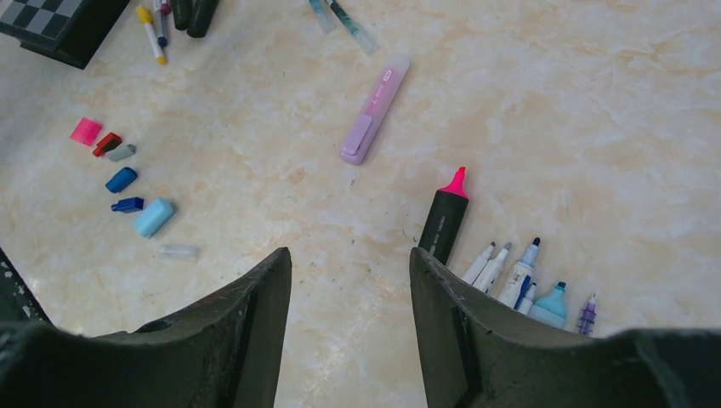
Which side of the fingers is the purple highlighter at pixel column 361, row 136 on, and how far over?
Right by 0.2 inches

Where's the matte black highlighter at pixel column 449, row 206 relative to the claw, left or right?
Right

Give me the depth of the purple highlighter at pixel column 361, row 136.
13.2 inches

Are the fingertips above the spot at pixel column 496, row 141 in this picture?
No

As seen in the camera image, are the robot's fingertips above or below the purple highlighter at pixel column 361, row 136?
Below

